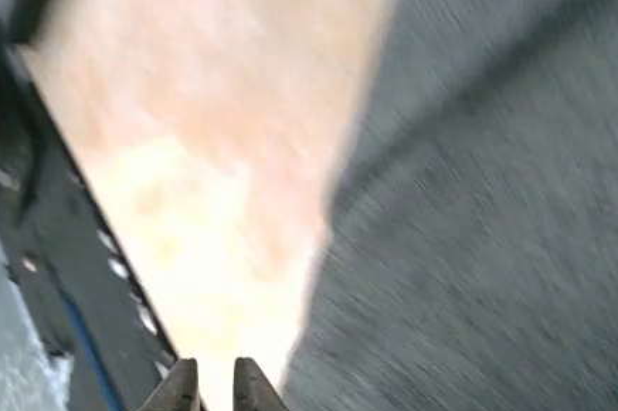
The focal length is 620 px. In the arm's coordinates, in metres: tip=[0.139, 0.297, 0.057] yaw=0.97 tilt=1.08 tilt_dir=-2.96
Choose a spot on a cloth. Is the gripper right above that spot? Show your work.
Cloth: at (580, 203)
Going straight down, the gripper lands at: (365, 334)
Error right in the picture ≈ 0.057 m
Error up in the picture ≈ 0.042 m
Picture right, in the arm's axes = (cos(yaw), sin(yaw)) = (cos(0.97), sin(0.97)) = (0.565, 0.825)
Picture up, in the arm's axes = (-sin(yaw), cos(yaw)) = (-0.825, 0.565)
Move = error right * picture right + error up * picture up = 0.057 * (0.565, 0.825) + 0.042 * (-0.825, 0.565) = (-0.002, 0.071) m
New position = tip + move = (0.139, 0.297) + (-0.002, 0.071) = (0.137, 0.368) m
Distance to move = sqrt((-0.002)^2 + 0.071^2) = 0.071 m
Lined up (within 0.02 m)? 0.071 >= 0.02, so no
